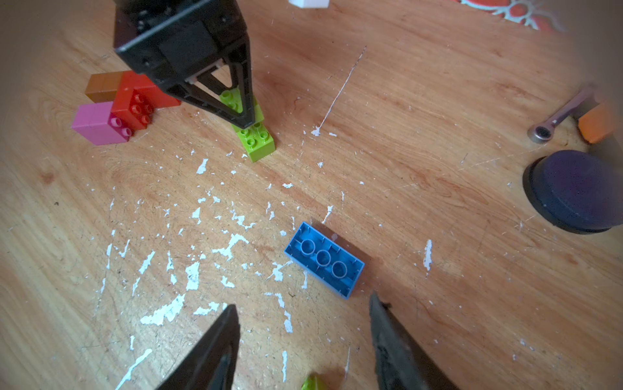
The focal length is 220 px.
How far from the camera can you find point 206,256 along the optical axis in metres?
0.223

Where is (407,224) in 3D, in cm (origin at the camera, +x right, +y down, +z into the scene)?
(11.8, 3.6, 24.9)

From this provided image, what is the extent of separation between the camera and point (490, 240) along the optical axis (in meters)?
0.245

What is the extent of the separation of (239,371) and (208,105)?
0.215m

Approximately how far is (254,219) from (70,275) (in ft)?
0.589

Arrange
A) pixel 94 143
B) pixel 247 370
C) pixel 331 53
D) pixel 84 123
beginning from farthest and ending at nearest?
pixel 331 53 → pixel 94 143 → pixel 84 123 → pixel 247 370

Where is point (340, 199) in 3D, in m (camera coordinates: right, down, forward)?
(0.042, 0.010, 0.259)

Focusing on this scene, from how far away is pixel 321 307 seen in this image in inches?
8.14

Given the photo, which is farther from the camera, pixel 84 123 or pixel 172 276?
pixel 84 123

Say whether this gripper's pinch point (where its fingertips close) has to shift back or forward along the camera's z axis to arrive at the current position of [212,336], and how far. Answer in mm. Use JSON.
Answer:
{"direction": "back", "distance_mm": 20}

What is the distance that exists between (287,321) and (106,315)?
0.535ft

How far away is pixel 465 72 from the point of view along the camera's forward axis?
1.241 ft

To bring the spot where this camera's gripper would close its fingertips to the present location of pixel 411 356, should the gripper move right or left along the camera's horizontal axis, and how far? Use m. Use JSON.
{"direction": "right", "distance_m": 0.031}

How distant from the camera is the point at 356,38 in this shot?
411mm

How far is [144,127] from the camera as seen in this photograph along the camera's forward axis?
29.0 cm

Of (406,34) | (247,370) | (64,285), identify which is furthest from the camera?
(406,34)

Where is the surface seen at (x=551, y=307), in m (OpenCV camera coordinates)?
(0.246, 0.109, 0.217)

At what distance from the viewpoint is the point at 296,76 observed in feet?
1.163

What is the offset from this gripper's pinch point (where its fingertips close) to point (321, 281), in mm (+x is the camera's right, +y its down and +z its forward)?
(16, 34, 121)

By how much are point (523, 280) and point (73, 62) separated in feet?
2.213

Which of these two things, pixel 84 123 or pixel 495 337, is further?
pixel 84 123

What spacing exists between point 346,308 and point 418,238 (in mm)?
108

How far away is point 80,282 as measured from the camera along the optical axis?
207mm

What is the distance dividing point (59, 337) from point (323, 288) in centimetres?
23.2

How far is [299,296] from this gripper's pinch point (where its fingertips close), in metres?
0.123

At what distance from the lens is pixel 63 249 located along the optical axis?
8.67 inches

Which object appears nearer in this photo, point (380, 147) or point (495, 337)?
point (495, 337)
